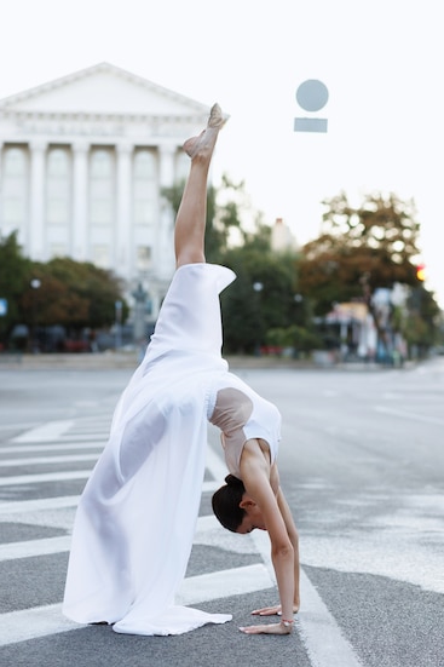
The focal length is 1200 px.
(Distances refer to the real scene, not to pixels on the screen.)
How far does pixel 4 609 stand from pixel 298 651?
54.3 inches

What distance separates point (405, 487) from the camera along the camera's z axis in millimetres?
10280

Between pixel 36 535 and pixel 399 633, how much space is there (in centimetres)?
313

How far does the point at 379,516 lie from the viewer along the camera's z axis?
8.41 metres

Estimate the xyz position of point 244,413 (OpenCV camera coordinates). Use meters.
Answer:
(0.09, 0.32, 4.83)

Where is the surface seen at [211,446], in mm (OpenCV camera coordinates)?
(-132, 1360, 14505)

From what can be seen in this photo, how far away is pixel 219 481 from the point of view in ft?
34.4

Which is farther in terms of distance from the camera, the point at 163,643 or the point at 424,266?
the point at 424,266

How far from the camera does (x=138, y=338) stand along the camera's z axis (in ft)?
205

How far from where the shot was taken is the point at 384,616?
507 cm

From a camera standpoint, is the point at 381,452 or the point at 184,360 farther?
the point at 381,452

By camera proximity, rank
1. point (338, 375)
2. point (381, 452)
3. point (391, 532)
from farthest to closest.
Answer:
1. point (338, 375)
2. point (381, 452)
3. point (391, 532)

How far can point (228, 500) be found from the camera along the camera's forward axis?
4920 mm

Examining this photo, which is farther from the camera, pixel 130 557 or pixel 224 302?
pixel 224 302

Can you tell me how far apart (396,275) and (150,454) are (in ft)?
217

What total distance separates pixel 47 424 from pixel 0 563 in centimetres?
1223

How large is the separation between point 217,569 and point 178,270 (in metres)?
1.92

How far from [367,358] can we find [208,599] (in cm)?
7149

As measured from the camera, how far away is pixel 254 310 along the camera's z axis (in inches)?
3014

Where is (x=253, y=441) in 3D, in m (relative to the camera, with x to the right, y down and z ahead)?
(0.13, 0.43, 4.80)

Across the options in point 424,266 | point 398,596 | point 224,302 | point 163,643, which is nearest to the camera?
point 163,643

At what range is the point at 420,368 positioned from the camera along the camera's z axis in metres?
79.8

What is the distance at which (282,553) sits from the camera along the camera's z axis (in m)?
4.73
